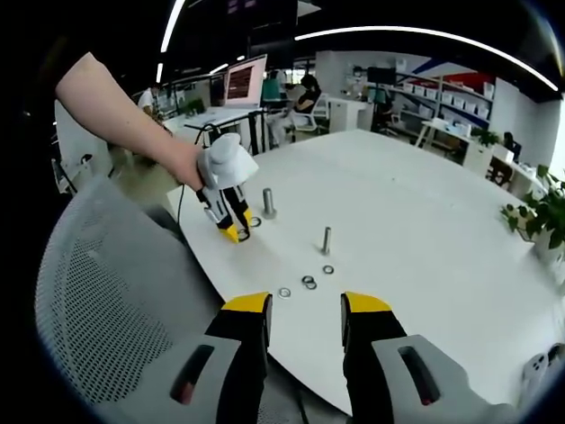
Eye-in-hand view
### Let me know the depth of the big bolt located at (268, 202).
about 16.1 inches

### Looking at this photo, what's the depth of the thin stud located at (327, 240)?
about 12.5 inches

### How far into the scene is point (359, 112), counting from the camera?
about 136.5 inches

### point (355, 59) further from lens than point (155, 158)
Return a boolean.
true

